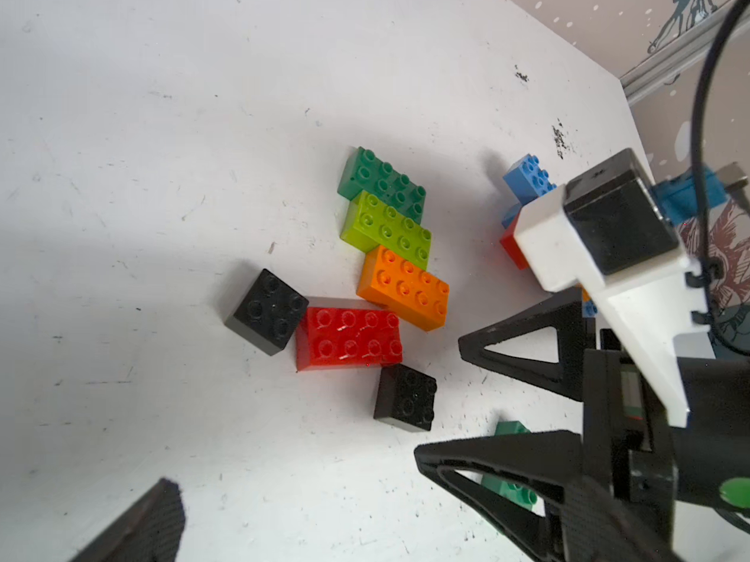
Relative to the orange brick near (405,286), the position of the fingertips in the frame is lower.
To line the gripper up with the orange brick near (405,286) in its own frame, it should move 0.9 inches to the right and 1.6 inches down.
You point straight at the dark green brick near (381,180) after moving 0.3 inches to the right and 0.6 inches up.
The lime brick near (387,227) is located 7.7 inches from the end effector's fingertips.
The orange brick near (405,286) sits 7.0 inches from the gripper's fingertips.
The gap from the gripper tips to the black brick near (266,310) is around 5.2 inches.
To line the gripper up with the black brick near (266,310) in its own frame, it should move 2.2 inches to the left and 1.0 inches down.
